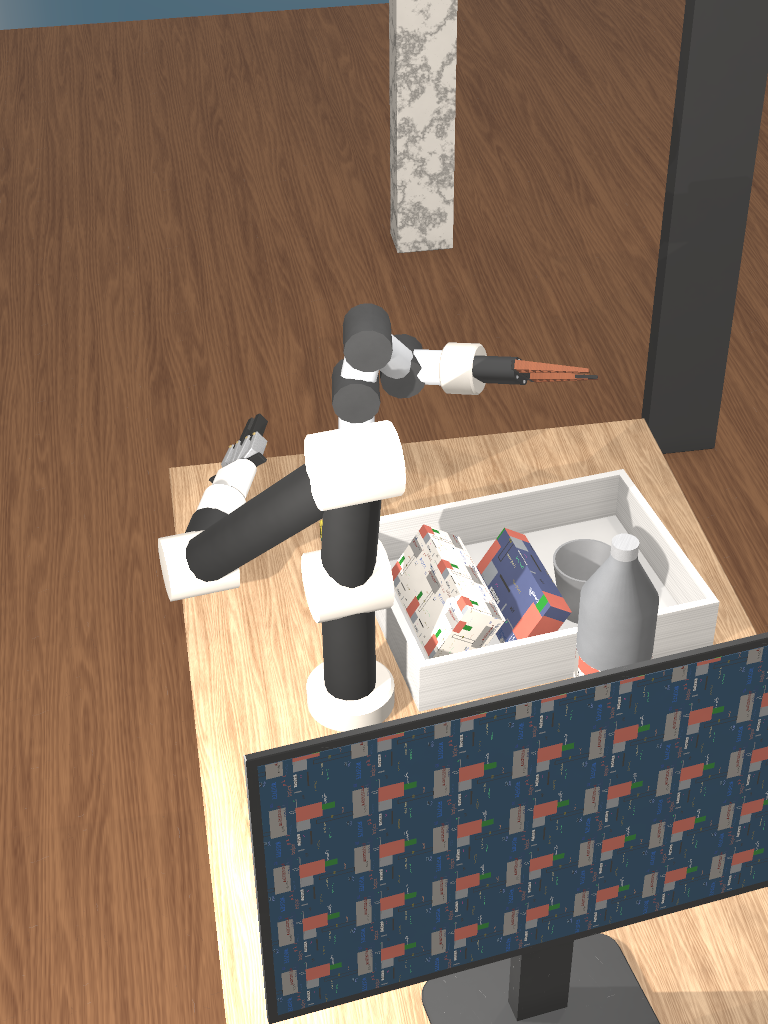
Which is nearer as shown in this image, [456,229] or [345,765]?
[345,765]

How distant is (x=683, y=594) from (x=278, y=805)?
0.945 meters

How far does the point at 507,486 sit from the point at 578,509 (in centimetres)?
13.4

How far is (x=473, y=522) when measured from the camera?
87.83 inches

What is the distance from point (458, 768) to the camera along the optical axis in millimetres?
1360

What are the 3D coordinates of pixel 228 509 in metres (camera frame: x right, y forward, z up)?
(-0.204, 2.118, 0.003)

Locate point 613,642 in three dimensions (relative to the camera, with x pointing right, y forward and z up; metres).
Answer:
(0.256, 1.796, -0.145)

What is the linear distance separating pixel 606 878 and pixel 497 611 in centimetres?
55.4

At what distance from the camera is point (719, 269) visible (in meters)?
3.512

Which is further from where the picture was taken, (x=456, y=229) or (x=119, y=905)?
(x=456, y=229)

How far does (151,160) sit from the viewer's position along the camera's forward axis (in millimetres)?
5086

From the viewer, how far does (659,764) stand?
144.1 cm

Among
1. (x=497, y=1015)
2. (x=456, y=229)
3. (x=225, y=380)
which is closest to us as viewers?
(x=497, y=1015)

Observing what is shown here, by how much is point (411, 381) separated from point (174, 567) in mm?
498

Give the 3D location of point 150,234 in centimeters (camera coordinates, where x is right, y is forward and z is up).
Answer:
(-68.0, 469.5, 80.9)

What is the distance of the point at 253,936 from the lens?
173.0 centimetres

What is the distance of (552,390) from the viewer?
402.2 centimetres

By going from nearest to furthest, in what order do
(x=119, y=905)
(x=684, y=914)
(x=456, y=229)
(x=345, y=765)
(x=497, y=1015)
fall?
(x=345, y=765) → (x=497, y=1015) → (x=684, y=914) → (x=119, y=905) → (x=456, y=229)

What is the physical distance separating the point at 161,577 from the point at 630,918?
2038mm

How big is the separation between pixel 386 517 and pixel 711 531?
1.559 m

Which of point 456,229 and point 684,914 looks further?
point 456,229

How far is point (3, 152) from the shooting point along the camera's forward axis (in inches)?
202.45

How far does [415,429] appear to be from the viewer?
3.893m
